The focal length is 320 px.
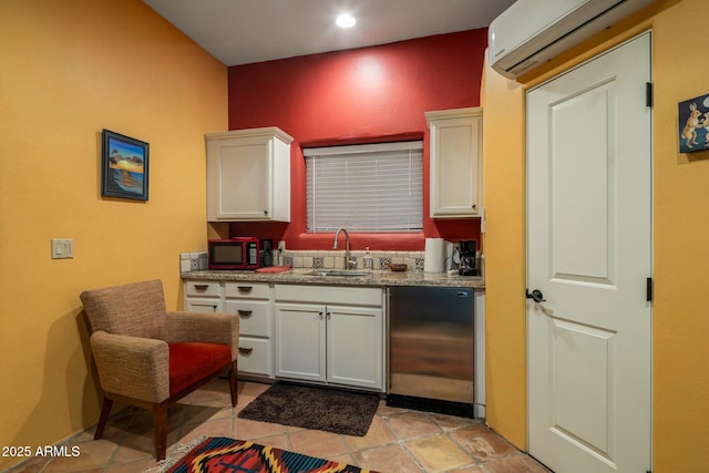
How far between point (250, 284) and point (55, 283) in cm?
120

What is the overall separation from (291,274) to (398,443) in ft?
4.90

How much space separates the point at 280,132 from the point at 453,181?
5.51ft

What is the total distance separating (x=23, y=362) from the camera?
67.5 inches

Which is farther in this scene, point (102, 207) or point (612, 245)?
point (102, 207)

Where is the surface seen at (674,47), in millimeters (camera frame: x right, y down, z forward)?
(1188, -704, 1178)

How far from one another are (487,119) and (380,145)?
1.30m

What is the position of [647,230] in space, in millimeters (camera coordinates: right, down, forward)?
(1182, -22, 1278)

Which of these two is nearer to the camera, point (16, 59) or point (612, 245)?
point (612, 245)

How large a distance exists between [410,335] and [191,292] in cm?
194

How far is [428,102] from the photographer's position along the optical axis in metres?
2.97

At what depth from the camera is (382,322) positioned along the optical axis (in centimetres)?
236

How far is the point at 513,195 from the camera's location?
1839mm

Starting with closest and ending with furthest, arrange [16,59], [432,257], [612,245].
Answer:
1. [612,245]
2. [16,59]
3. [432,257]

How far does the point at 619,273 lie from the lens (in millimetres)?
1369

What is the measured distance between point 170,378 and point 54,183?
1333mm

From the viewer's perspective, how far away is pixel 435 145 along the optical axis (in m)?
2.61

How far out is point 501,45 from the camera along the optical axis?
164cm

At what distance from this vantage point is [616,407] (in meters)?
1.39

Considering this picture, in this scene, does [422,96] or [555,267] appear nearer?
[555,267]

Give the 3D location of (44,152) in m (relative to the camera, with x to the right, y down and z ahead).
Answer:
(-1.78, -0.48, 1.82)

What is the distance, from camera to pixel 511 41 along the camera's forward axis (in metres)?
1.58

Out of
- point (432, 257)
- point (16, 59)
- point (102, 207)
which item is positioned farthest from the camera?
point (432, 257)
